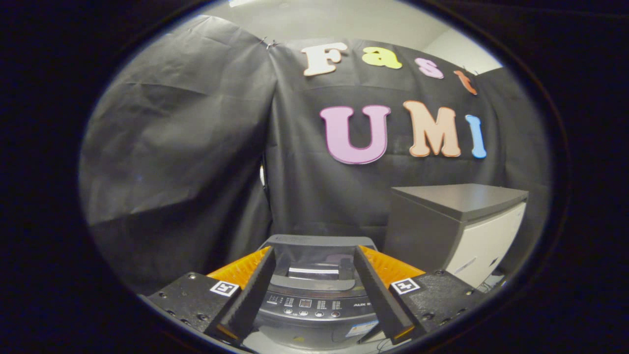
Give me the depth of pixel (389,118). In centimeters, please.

59.1 centimeters

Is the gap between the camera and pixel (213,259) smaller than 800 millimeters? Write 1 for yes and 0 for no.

1

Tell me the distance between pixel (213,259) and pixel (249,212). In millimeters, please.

274 millimeters

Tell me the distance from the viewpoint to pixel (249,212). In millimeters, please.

607 millimeters

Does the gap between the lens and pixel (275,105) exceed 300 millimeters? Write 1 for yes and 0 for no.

1

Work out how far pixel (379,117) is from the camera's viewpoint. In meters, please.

0.595 meters

